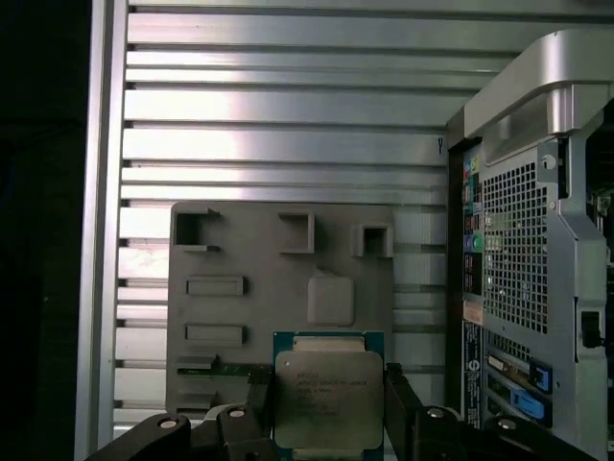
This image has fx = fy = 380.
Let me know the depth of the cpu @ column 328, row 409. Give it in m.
About 0.150m.
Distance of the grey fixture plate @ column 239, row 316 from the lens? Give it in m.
About 0.369m.
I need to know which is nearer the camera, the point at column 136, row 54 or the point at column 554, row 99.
The point at column 554, row 99.
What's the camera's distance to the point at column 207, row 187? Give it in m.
About 0.381m.
